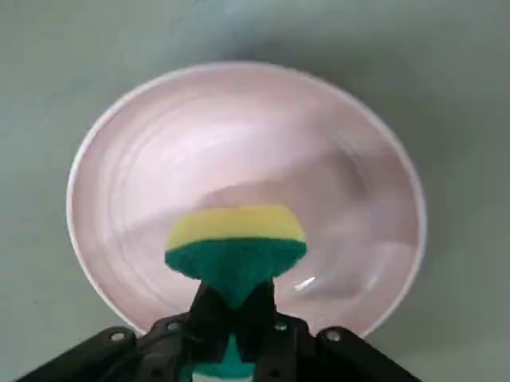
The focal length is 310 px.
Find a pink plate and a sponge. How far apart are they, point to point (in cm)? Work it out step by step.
Pink plate: pixel (128, 143), depth ~ 17.0 cm
Sponge: pixel (235, 247), depth ~ 13.4 cm
Offset across the image ~ 8.0 cm
Depth offset = 17.0 - 13.4 = 3.6 cm
Total distance = sqrt(offset across the image**2 + depth offset**2) = sqrt(8.0**2 + 3.6**2) = 8.8 cm
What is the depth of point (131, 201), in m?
0.19
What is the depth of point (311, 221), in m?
0.18
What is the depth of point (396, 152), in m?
0.14
